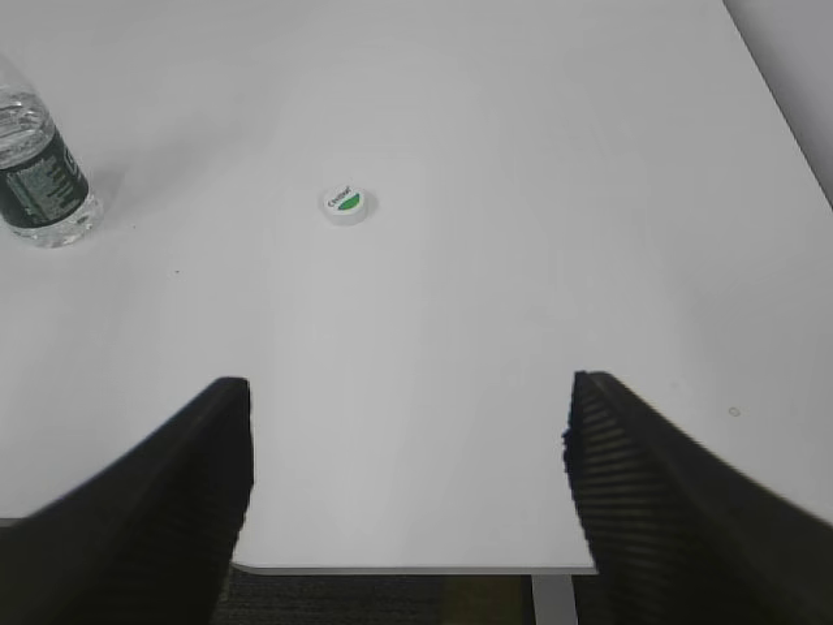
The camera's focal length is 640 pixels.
the bottle sideways distance from gripper (centimetres; count right as positive) = -22.9
measured depth of the bottle (centimetres) = 41.6
